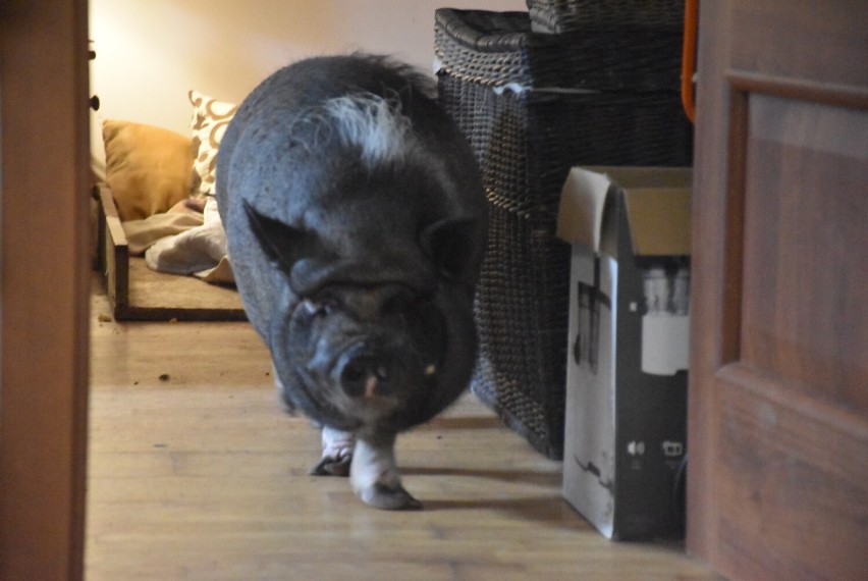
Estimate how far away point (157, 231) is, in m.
6.99
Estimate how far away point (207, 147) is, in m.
7.20
